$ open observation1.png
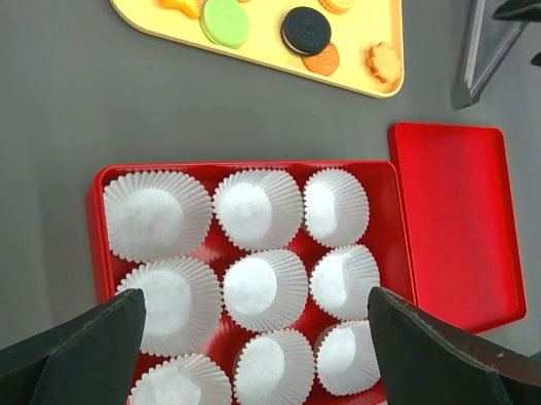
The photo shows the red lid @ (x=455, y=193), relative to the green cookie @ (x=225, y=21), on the right.
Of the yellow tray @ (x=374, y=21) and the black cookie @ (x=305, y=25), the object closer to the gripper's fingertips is the black cookie.
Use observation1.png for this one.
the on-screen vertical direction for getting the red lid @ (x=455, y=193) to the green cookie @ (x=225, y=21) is up
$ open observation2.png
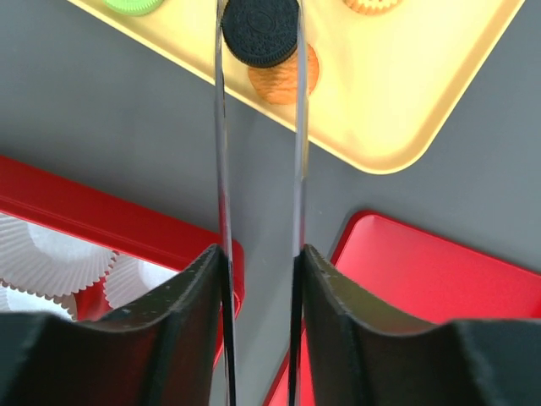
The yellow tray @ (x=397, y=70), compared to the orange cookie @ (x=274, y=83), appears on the right side in the image.
